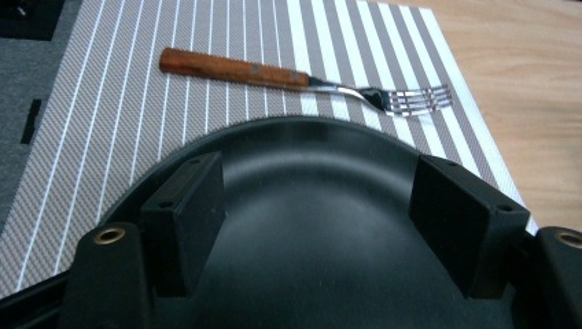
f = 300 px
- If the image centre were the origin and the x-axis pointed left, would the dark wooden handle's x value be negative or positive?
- Positive
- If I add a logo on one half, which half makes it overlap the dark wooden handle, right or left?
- Left
